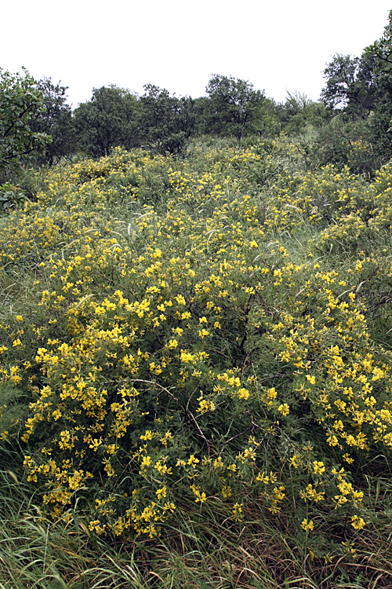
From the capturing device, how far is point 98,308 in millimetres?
2395

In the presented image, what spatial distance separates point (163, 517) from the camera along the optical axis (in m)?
1.84

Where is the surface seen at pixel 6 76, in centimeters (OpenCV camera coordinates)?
(-282, -324, 596)

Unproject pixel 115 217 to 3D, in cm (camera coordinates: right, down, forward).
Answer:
(-112, -106, 557)

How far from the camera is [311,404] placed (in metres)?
2.05

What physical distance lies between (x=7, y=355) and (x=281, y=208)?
4072mm

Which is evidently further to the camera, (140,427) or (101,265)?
(101,265)

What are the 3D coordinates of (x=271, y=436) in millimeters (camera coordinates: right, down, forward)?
(378, 706, 2002)

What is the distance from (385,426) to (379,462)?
0.39m

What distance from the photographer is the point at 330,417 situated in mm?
2084

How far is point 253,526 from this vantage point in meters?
2.01

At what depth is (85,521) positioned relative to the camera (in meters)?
2.00

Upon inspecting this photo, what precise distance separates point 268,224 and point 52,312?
2.98 metres

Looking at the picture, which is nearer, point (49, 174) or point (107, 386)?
point (107, 386)

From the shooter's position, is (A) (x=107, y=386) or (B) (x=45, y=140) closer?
(A) (x=107, y=386)

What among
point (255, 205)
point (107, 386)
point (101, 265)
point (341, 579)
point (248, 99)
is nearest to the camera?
point (341, 579)

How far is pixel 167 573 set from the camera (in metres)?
1.78

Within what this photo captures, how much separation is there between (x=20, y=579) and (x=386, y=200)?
4874 mm

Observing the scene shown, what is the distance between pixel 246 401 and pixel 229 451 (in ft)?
1.23

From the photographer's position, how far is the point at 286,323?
2402mm

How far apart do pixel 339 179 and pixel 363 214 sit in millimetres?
1003

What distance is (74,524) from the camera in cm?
195

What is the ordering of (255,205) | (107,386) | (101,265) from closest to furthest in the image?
(107,386)
(101,265)
(255,205)
